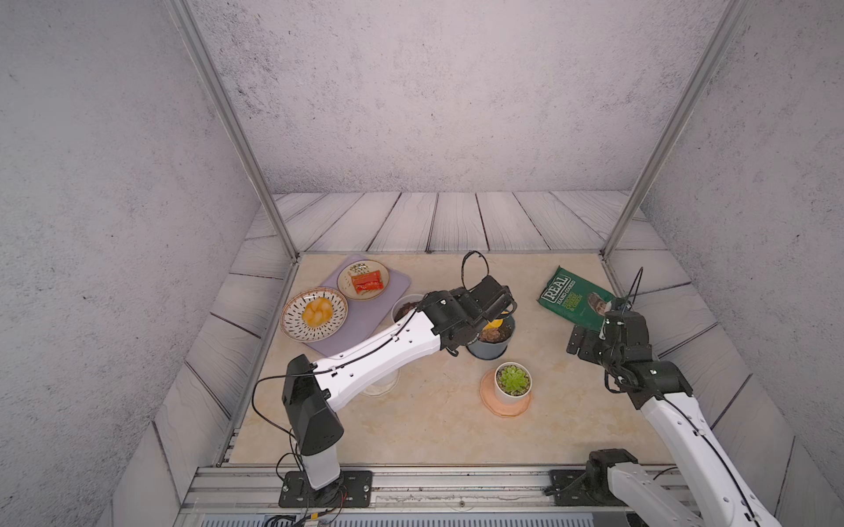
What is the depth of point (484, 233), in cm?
120.1
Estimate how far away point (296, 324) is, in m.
1.023
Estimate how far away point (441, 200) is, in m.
1.099
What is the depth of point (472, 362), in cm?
95.2
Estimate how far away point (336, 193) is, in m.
1.082
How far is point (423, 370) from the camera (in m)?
0.935
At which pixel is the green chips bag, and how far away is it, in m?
(578, 300), 1.051 m
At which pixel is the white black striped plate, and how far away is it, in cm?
(294, 325), 102.0 cm
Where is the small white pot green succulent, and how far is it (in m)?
(513, 380), 0.799 m
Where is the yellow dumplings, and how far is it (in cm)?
(317, 312), 102.1 cm
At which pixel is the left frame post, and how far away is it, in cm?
(282, 230), 116.4 cm
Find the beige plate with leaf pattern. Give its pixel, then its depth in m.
(347, 289), 1.117 m
